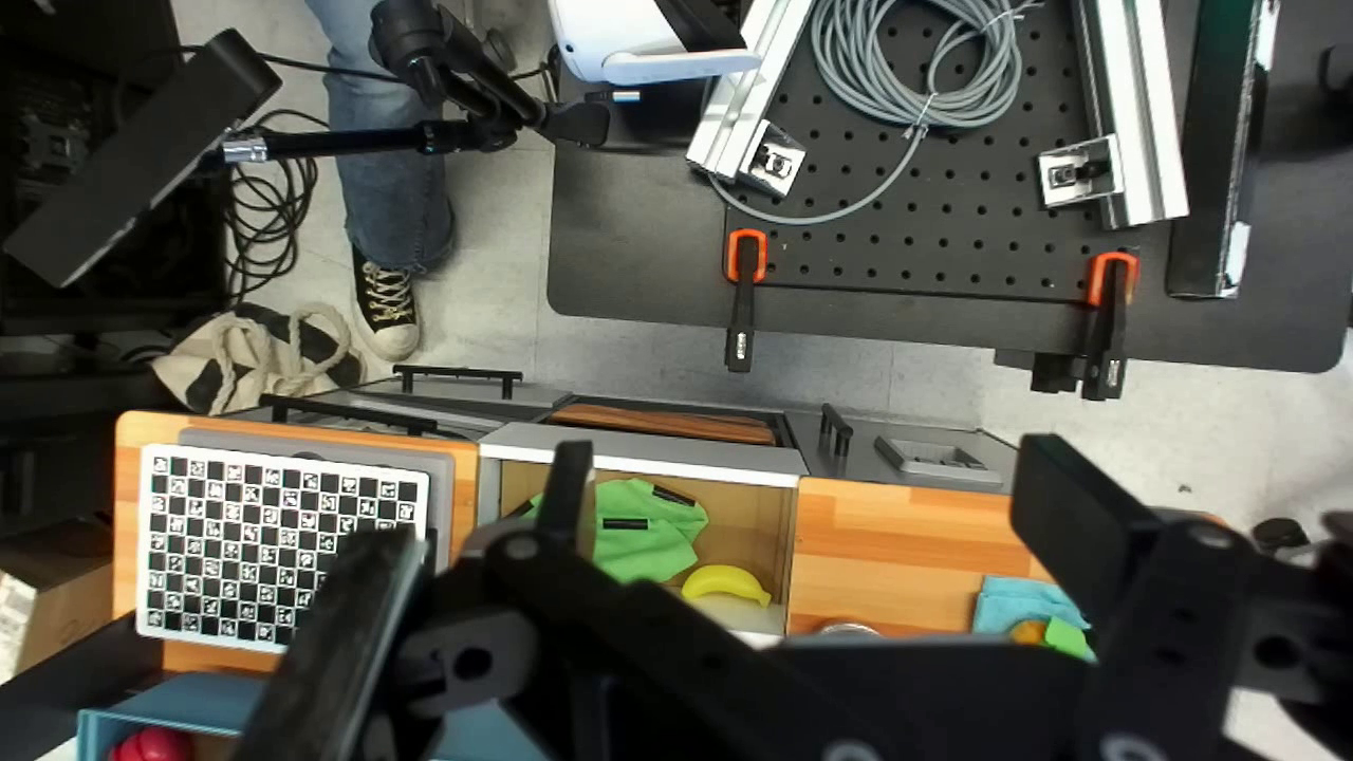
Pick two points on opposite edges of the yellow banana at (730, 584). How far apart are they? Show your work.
True span ≈ 8.5 cm
Endpoints: (686, 579), (763, 588)
Apparent span = √((763 - 686)² + (588 - 579)²) = 78 px
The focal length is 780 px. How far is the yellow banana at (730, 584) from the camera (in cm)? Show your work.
Depth = focal length × true span / apparent span = 780 × 8.5 / 78 = 85.0 cm
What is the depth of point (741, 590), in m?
0.845
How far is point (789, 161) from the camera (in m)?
0.576
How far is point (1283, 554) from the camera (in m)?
1.206
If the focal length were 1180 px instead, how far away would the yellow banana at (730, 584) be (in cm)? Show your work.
Depth = focal length × true span / apparent span = 1180 × 8.5 / 78 = 128.6 cm
